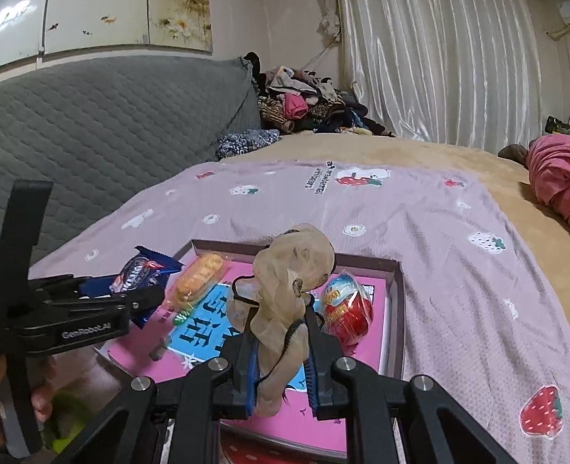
How far is the foil-wrapped egg @ (346, 307) to the grey quilted headboard @ (99, 124)?
A. 13.1cm B. 88.1cm C. 46.7cm D. 24.7cm
Answer: B.
What's the depth to the foil-wrapped egg @ (346, 307)?
A. 10.6cm B. 20.8cm
Answer: B.
Compare the depth of the grey quilted headboard @ (99, 124) and point (320, 448). Which is farther?
A. point (320, 448) B. the grey quilted headboard @ (99, 124)
Answer: B.
What's the distance between point (243, 103) and point (320, 448)?
A. 297.6cm B. 160.2cm
Answer: B.
